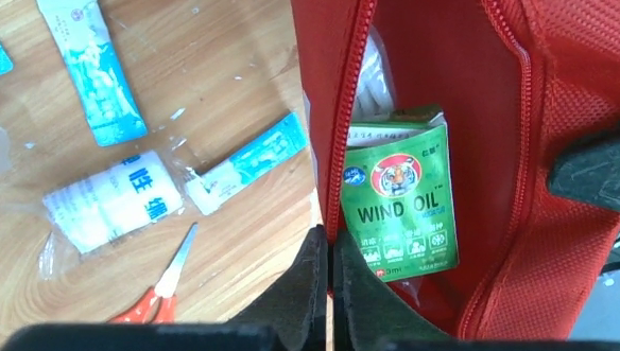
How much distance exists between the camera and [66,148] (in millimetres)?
232

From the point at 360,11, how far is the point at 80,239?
181mm

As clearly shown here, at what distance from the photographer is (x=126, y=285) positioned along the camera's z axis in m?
0.26

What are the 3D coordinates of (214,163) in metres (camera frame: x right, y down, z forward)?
(-0.054, -0.007, 0.266)

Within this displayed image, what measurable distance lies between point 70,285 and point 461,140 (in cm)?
21.8

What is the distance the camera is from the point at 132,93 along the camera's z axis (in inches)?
9.36

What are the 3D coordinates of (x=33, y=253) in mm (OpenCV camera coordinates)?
(-140, 40, 239)

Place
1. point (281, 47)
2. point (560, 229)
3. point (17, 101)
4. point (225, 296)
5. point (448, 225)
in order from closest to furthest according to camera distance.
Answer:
1. point (560, 229)
2. point (448, 225)
3. point (17, 101)
4. point (281, 47)
5. point (225, 296)

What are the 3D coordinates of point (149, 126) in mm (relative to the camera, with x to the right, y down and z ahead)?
(-84, -25, 246)

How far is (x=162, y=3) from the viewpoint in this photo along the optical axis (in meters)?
0.23

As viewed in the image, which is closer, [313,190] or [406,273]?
[406,273]

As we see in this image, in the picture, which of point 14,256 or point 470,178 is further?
point 14,256

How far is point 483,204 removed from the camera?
0.14 metres

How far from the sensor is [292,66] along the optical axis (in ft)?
0.88

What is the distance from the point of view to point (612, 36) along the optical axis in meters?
0.09

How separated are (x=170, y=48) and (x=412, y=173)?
0.16 meters

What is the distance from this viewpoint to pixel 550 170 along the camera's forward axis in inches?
4.41

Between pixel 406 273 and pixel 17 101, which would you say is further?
pixel 17 101

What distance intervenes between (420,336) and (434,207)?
72 millimetres

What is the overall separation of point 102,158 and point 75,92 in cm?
3.4

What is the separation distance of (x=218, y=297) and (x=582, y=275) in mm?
218

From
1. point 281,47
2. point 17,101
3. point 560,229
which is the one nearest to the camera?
point 560,229

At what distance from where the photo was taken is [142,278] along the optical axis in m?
0.27
